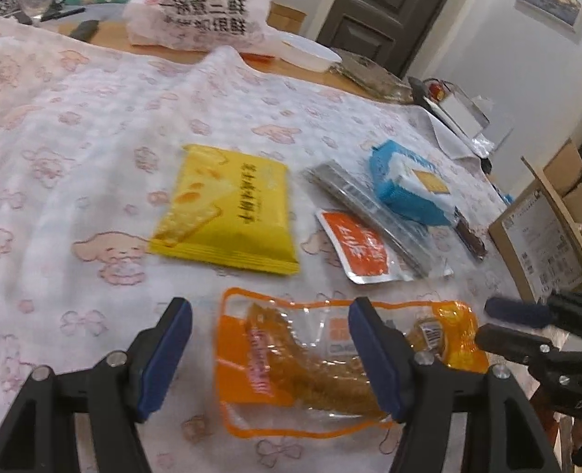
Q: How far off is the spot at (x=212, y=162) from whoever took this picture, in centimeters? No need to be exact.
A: About 17 cm.
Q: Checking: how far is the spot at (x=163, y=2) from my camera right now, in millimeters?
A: About 238 mm.
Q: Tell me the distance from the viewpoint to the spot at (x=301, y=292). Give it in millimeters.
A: About 158 mm.
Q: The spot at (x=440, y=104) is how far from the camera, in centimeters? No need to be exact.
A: About 46 cm.
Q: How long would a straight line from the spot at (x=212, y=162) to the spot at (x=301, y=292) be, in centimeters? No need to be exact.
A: About 10 cm.
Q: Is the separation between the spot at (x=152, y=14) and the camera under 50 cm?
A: Yes.
